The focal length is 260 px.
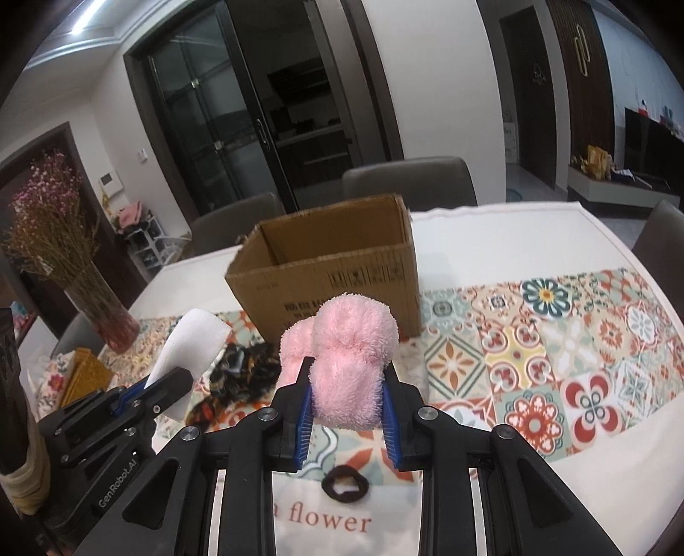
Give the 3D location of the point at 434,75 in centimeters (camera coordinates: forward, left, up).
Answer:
(91.5, -43.8, 108.4)

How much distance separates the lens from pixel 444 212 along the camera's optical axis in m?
0.590

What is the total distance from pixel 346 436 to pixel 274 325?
17.8 cm

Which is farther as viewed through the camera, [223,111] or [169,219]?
[169,219]

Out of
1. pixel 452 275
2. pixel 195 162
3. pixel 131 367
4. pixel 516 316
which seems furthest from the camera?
pixel 195 162

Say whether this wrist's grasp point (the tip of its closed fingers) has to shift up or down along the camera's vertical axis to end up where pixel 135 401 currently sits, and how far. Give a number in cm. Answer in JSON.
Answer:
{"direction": "down", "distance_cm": 2.3}

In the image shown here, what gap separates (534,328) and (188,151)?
2.042 metres

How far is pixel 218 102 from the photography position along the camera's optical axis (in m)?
1.169

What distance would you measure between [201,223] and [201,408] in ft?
2.246

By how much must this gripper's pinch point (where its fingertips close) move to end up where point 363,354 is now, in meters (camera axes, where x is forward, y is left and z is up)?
(-0.029, -0.006, 0.013)

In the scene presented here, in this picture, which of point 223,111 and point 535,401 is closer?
point 535,401

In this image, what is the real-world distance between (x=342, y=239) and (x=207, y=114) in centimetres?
159.8

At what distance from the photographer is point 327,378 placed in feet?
0.323

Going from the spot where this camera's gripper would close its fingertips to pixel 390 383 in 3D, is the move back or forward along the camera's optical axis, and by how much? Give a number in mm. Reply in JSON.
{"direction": "back", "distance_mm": 34}

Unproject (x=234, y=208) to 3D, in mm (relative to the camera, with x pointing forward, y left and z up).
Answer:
(759, 355, 274)

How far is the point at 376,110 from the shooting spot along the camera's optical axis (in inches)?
47.30

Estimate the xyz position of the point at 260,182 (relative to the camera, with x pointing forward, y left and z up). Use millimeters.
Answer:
(1572, 567, 741)

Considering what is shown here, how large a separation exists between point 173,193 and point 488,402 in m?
2.066

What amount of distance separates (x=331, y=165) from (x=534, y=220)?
10.207 feet

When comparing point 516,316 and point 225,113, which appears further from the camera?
point 225,113

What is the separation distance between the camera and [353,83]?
3.828ft

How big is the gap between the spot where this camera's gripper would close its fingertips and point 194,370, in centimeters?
11.0

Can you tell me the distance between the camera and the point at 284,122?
2.986 metres

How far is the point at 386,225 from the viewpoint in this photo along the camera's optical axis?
15.55 inches

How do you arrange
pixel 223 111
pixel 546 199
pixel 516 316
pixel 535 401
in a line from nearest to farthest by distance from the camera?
pixel 535 401 < pixel 516 316 < pixel 223 111 < pixel 546 199

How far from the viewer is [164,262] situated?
1657 millimetres

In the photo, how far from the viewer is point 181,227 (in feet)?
5.568
